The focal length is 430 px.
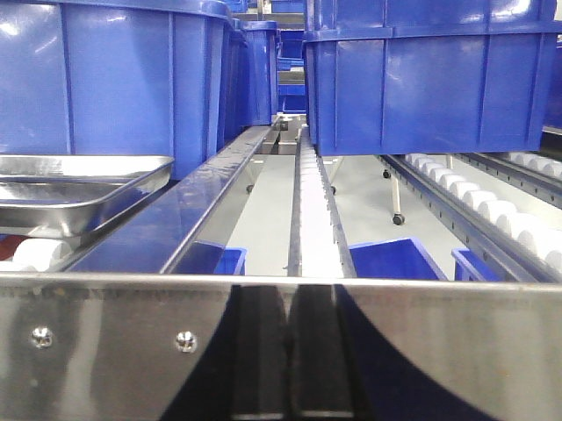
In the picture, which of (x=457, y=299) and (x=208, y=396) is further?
(x=457, y=299)

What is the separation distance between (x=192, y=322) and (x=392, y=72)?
0.516m

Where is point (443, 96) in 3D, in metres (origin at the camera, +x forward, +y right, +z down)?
(0.603, 0.224, -0.139)

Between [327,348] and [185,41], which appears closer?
[327,348]

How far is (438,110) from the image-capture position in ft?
2.015

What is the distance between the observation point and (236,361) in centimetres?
8.1

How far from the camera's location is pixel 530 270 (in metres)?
0.288

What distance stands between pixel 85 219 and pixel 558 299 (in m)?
0.246

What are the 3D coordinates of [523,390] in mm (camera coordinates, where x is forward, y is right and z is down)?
(154, 85, 69)

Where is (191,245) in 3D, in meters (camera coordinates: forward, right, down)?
(0.232, -0.047, 0.026)

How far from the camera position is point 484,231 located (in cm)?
36.7

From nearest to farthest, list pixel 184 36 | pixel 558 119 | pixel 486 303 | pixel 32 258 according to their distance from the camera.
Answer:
pixel 486 303 → pixel 32 258 → pixel 184 36 → pixel 558 119

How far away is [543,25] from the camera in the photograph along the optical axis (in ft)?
1.780

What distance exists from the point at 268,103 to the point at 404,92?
35.0 cm

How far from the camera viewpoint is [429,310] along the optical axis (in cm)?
15.3

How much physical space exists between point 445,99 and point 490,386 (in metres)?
0.518

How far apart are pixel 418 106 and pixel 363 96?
2.99 inches

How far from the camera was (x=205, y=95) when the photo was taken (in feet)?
1.455

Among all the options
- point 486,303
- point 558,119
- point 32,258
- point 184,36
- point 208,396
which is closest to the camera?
point 208,396

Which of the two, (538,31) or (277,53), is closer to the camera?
(538,31)

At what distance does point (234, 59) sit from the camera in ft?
2.313

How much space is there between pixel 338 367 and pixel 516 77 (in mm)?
613

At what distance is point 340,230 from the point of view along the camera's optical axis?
0.295 metres
